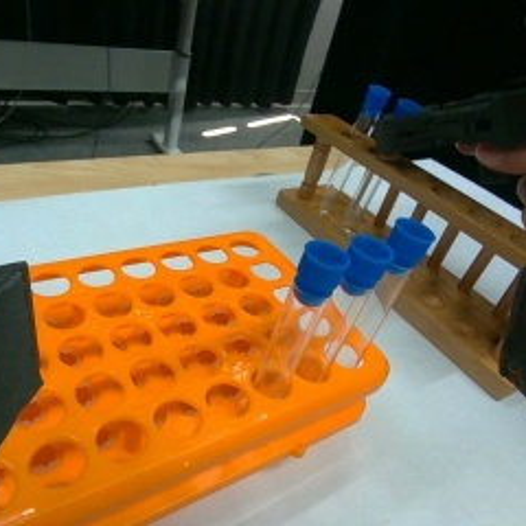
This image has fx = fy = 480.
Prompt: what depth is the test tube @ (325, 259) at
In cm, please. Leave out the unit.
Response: 17

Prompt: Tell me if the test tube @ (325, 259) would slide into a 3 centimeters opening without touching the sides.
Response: yes

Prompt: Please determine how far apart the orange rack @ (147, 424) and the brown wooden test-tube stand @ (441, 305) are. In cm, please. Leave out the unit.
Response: 25

